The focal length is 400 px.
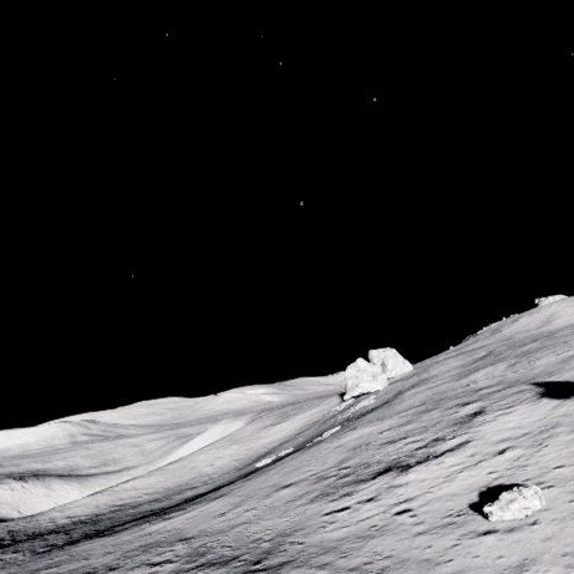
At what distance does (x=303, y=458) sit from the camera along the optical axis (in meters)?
30.5

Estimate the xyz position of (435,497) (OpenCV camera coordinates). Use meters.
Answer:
(6.05, 8.70, 15.78)

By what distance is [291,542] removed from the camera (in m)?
16.4

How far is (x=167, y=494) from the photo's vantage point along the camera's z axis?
168ft

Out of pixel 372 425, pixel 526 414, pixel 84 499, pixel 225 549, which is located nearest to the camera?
pixel 225 549

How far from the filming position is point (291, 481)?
25.4m

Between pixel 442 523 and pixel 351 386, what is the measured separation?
49.2 meters

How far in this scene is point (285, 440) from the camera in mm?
57277

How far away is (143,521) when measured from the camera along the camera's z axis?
33.2 meters

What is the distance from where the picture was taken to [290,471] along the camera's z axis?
28.1 metres

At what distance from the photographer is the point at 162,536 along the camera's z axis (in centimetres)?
2436

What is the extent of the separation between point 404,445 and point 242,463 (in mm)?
37312

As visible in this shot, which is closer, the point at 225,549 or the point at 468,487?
the point at 468,487

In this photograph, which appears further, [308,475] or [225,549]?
[308,475]

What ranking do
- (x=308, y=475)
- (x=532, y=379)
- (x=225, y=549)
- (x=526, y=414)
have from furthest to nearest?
(x=532, y=379) → (x=308, y=475) → (x=526, y=414) → (x=225, y=549)

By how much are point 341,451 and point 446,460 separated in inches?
390

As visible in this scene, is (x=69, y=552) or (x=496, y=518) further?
(x=69, y=552)

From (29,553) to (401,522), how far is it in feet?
119

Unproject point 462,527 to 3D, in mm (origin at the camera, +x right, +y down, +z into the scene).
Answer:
(5905, 8169, 12943)

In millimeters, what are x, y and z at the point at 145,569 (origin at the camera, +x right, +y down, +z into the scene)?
(-7083, 14234, 19009)

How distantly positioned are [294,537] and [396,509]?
4.62 metres

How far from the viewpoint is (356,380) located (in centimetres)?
6189

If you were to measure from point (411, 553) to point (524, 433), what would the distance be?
9.82 meters
